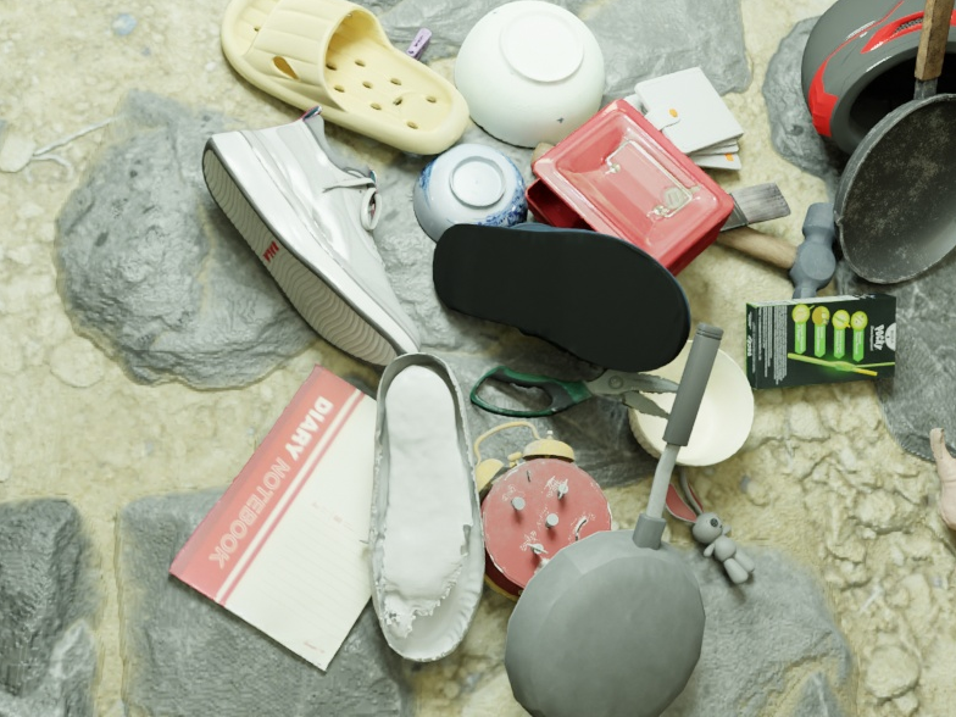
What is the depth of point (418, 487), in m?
0.882
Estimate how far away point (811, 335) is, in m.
1.069
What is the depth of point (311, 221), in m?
0.944
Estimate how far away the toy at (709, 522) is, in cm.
100.6
